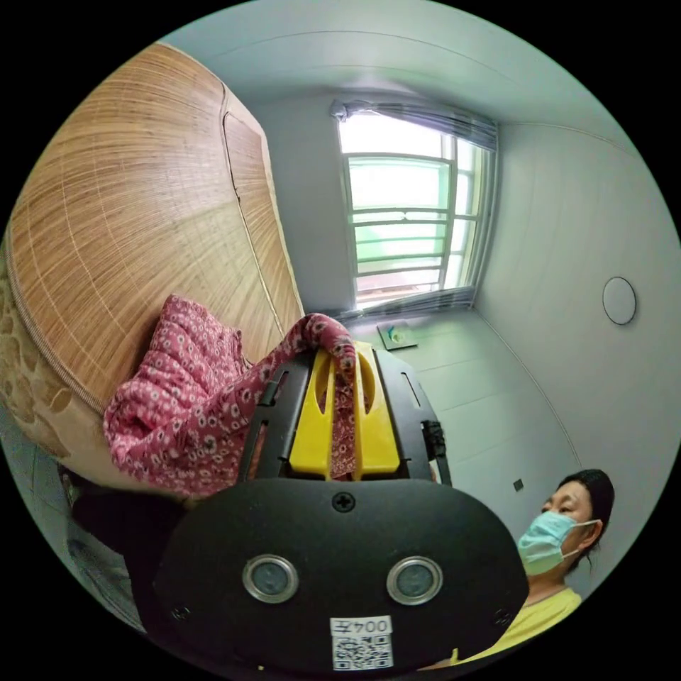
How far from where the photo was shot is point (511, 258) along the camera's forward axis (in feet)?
5.987

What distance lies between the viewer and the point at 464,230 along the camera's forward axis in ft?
7.261

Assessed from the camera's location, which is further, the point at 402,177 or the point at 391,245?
the point at 391,245

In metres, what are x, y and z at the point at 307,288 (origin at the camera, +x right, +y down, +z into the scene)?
(-0.441, -0.740, 2.434)

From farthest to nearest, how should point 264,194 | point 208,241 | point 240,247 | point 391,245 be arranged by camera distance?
point 391,245 > point 264,194 > point 240,247 > point 208,241

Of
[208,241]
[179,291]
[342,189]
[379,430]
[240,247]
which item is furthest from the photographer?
[342,189]

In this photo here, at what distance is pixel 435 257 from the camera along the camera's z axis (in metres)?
2.464

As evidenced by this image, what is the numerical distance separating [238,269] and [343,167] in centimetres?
181.4

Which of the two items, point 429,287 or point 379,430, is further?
point 429,287

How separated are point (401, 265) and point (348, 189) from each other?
1.237 meters

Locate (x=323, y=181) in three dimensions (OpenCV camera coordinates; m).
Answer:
(-0.193, -1.643, 1.580)

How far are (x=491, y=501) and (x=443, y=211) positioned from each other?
3183mm

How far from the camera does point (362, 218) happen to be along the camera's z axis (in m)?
1.977

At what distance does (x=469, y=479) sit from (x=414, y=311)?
229.9 centimetres

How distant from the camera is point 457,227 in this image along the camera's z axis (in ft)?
7.121

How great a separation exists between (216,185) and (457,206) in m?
2.761

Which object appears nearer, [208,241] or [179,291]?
[179,291]

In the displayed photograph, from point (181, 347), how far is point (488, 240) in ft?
10.588

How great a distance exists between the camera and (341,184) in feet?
5.340

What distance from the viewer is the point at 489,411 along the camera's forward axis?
70.76 inches

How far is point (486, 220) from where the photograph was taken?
191.7 cm

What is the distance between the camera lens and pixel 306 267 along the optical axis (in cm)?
223.3

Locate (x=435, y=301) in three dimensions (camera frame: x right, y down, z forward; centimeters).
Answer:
(141.1, -68.6, 279.7)
